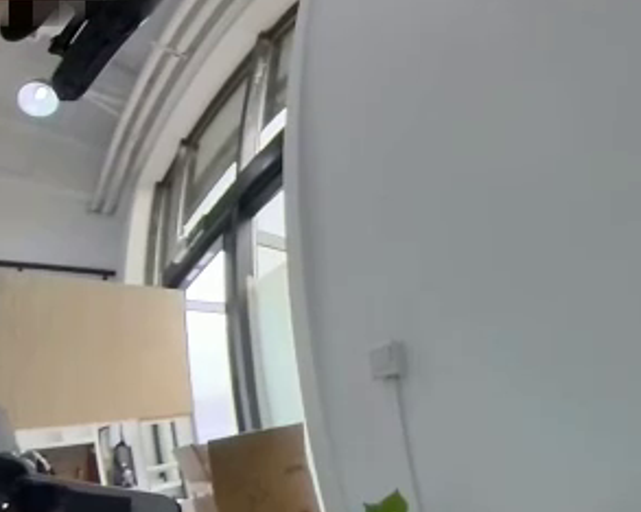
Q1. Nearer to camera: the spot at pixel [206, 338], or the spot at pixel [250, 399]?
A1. The spot at pixel [250, 399] is the nearer one.

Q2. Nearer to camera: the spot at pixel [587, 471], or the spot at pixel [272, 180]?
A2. The spot at pixel [587, 471] is the nearer one.

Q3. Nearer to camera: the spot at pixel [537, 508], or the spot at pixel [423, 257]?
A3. The spot at pixel [537, 508] is the nearer one.

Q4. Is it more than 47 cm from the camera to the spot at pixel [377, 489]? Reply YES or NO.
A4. YES

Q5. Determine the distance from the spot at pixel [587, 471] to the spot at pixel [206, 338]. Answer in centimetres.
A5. It's about 280.8 cm.

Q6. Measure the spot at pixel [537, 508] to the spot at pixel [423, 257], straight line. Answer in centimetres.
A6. Best guess: 61.6 cm.

